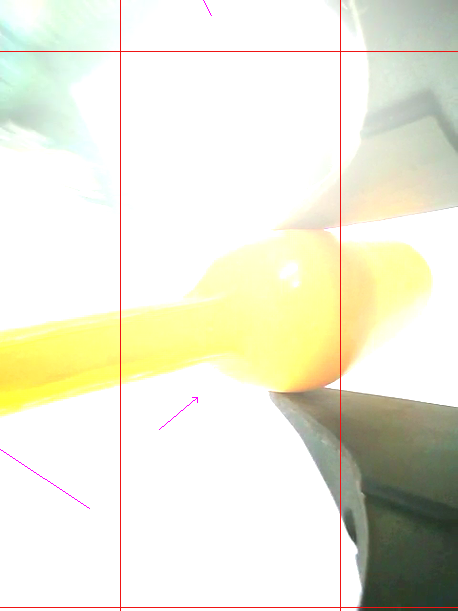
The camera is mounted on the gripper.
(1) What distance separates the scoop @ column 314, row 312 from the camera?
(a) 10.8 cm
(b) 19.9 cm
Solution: a
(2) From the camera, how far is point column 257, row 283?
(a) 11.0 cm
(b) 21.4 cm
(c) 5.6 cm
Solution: a
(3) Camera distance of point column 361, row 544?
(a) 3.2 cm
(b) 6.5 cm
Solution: b
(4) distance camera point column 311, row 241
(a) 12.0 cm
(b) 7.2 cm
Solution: a
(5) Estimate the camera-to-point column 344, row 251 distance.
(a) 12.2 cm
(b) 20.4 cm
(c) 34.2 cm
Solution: a
